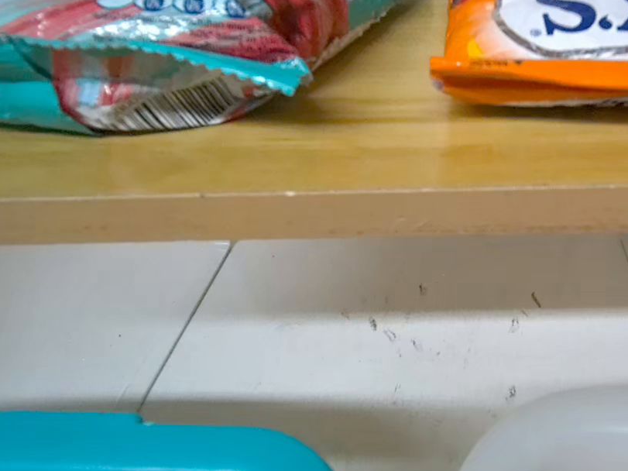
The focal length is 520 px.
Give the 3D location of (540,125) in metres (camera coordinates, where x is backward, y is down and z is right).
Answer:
(-0.116, -0.025, 0.054)

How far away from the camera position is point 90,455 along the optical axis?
0.146m

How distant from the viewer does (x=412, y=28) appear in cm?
18.6

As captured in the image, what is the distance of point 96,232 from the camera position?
13.0cm

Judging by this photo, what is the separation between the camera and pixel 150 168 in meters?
0.131

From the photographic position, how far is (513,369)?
0.261m

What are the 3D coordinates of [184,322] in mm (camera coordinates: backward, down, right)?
(-348, 49, -70)

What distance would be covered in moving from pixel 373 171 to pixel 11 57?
0.255 ft

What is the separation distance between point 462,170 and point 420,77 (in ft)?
0.169

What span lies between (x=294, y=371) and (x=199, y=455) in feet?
0.529

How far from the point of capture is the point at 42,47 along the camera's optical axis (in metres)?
0.129

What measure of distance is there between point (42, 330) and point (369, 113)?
301 mm

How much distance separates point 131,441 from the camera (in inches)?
5.76

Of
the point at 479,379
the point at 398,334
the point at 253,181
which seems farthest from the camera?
the point at 398,334

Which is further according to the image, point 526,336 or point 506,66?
point 526,336

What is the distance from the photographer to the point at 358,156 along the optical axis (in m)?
0.119

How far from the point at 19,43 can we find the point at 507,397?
0.739 ft

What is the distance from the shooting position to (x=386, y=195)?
0.107 m

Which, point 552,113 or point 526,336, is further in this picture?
point 526,336

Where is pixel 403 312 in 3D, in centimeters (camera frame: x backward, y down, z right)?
(-31.1, 4.4, 5.5)

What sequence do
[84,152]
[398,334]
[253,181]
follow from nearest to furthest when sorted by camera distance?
[253,181] → [84,152] → [398,334]

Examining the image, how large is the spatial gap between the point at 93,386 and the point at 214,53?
0.819ft
